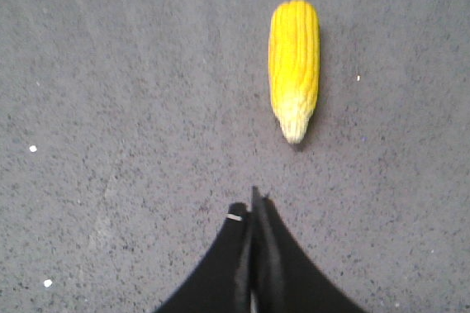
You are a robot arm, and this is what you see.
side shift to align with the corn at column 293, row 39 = 4.1 cm to the right
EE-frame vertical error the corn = 0.6 cm up
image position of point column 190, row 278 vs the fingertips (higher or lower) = lower
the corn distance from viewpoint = 39.6 cm
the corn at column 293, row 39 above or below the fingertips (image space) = above
